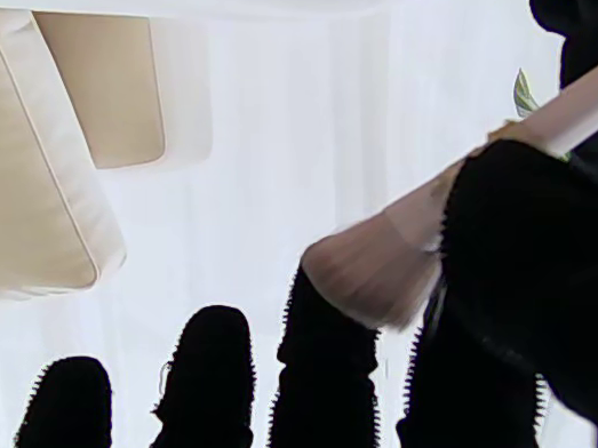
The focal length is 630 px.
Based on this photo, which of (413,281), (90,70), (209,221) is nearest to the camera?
(413,281)

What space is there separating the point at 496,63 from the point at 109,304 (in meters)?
0.545

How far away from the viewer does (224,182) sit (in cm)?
57.3

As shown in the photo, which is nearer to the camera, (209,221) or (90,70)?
(90,70)

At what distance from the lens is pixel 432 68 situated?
71.6 centimetres

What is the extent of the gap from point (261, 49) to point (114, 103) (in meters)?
0.151

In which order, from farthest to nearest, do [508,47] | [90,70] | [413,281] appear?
[508,47] > [90,70] > [413,281]

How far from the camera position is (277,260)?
2.012 ft

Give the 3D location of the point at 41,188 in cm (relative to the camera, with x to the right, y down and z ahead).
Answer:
(-19.8, -2.7, 48.1)

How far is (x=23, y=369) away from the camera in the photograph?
0.482 m

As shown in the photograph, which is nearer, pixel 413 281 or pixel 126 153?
pixel 413 281

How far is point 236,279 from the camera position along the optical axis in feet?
1.928

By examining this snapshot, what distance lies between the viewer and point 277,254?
24.12 inches

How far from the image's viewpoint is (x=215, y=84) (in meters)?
0.563

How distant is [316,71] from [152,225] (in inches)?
8.85

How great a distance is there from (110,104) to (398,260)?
44.3 cm

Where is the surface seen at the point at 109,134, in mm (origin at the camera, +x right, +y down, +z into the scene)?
(-153, -72, 509)

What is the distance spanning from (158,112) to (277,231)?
0.526 feet

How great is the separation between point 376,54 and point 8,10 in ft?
1.174

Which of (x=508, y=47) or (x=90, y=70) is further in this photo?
(x=508, y=47)

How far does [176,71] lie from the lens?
1.773ft

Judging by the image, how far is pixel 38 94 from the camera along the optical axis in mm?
476

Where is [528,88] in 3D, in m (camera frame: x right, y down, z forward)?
(0.295, -0.172, 0.817)
